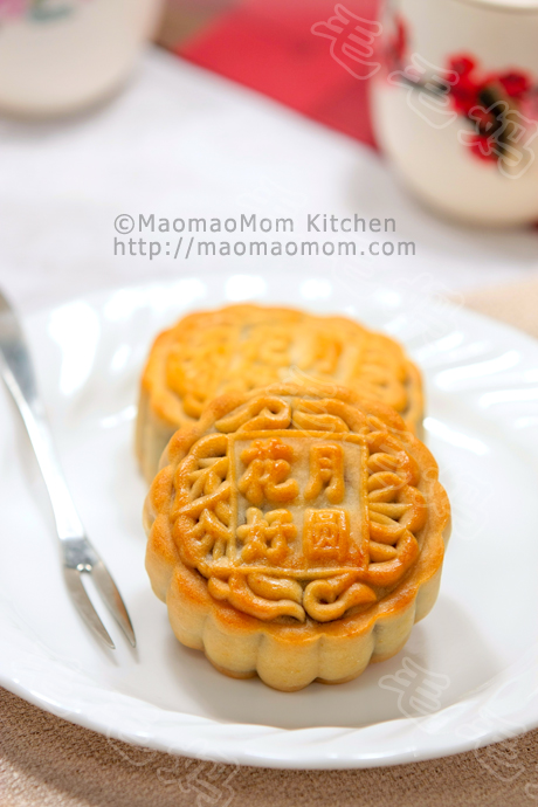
The span of the pale edge mooncake at pixel (x=296, y=533) from edge to edge is 6 cm.
The pale edge mooncake at pixel (x=296, y=533) lies at roughly 28 cm from the camera.
